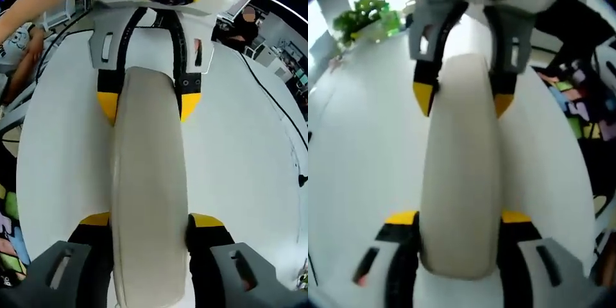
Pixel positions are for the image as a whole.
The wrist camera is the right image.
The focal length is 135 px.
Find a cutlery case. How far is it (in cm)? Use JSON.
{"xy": [459, 173], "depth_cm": 8.8}
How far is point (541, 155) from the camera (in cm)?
14.1
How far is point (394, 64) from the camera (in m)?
0.25
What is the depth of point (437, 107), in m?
0.12
